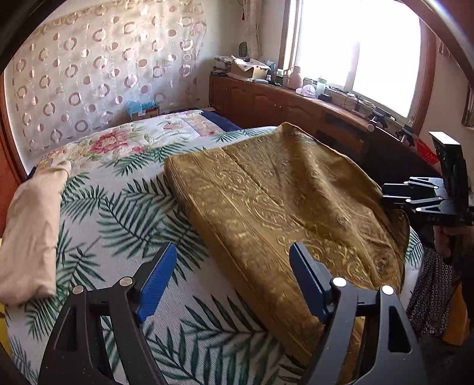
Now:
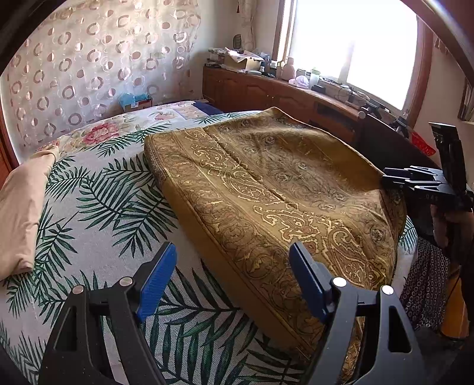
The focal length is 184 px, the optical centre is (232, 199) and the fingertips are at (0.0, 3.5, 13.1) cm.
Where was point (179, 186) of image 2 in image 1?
[206, 217]
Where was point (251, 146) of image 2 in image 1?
[269, 168]
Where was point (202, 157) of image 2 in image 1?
[225, 179]
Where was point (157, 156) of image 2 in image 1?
[179, 181]
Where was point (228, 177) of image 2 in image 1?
[251, 201]
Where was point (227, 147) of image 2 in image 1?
[247, 169]
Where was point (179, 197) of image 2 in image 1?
[207, 229]
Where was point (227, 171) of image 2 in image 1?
[250, 196]
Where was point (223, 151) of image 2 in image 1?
[244, 173]
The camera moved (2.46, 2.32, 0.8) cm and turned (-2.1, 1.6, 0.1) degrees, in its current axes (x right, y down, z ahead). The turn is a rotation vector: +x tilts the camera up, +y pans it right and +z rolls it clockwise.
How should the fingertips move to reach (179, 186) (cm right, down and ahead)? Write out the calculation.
Same point in image 1: (206, 217)
Lens distortion: small
Without the rotation = (206, 217) rotated by (2.1, -1.6, -0.1) degrees = (201, 210)
Parallax in y = 210 - 186 = 24 px
Pixels from centre = 210 - 199 = 11 px
Depth = (focal length * move down - pixels from centre * move ahead) / parallax = (184 * 2.32 - 11 * 0.8) / 24 = (426.88 - 8.8) / 24 = 418.08 / 24 = 17.4 cm
Right of the camera = (x - centre x) * depth / focal length = (179 - 232) * 17.4 / 184 = -5.0 cm
Down from the camera = (y - centre y) * depth / focal length = (186 - 199) * 17.4 / 184 = -1.2 cm
From the fingertips = (right, down, depth) - fingertips = (-5.0, -1.2, 17.4) - (0.0, 3.5, 13.1) = (-5.0, -4.7, 4.3) cm
Between the fingers? no
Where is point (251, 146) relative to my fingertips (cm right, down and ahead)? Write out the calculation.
Same point in image 1: (269, 168)
Lens distortion: too large to triangulate
Depth by eye ~ 26.1 cm
Right of the camera ~ 2.7 cm
Down from the camera ~ -7.9 cm
From the fingertips = (right, down, depth) - fingertips = (2.7, -7.9, 26.1) - (0.0, 3.5, 13.1) = (2.7, -11.4, 13.0) cm
Between the fingers? no
